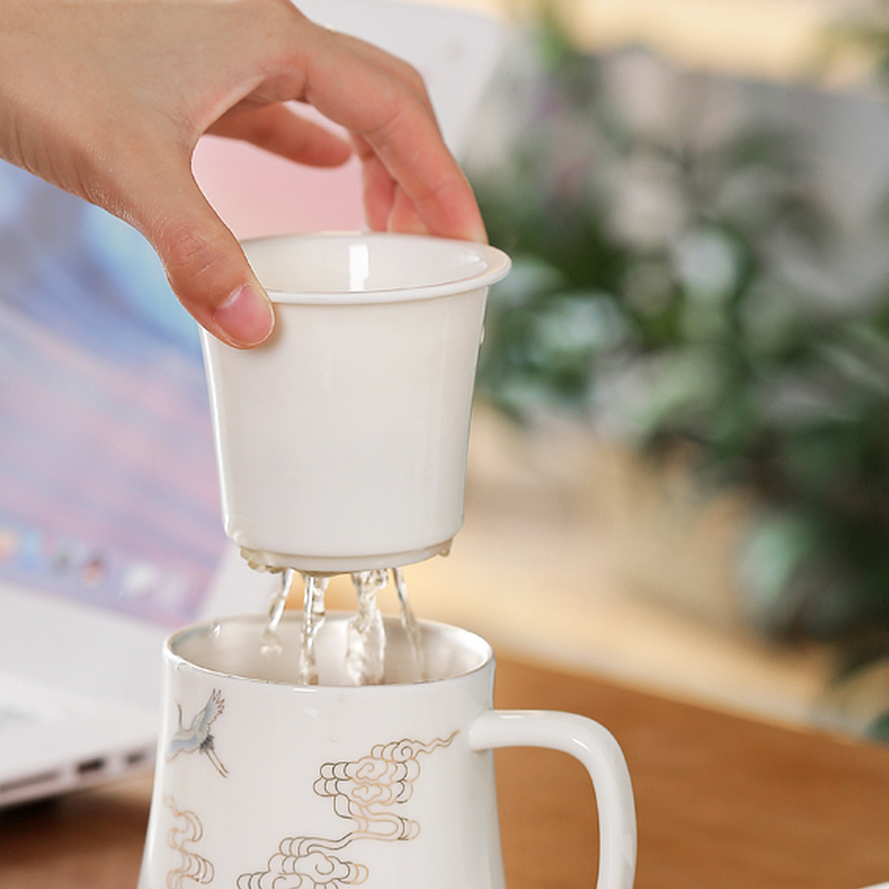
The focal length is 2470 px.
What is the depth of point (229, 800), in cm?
62.2
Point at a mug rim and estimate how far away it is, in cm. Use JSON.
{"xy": [331, 689], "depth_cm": 61.5}
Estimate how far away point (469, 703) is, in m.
0.630
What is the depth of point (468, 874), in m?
0.632
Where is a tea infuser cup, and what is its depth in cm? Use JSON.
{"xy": [351, 400], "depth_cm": 59.8}
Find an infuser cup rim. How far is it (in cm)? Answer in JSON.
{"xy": [399, 293], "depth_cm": 58.4}
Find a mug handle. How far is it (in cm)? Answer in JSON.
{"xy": [610, 845], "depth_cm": 62.2}
